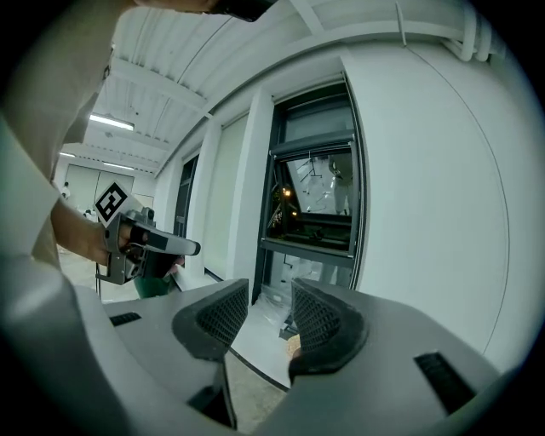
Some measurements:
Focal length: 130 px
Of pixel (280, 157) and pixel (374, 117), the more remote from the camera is pixel (280, 157).
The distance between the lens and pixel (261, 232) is 113.0cm.
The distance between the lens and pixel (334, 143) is 82.7cm.
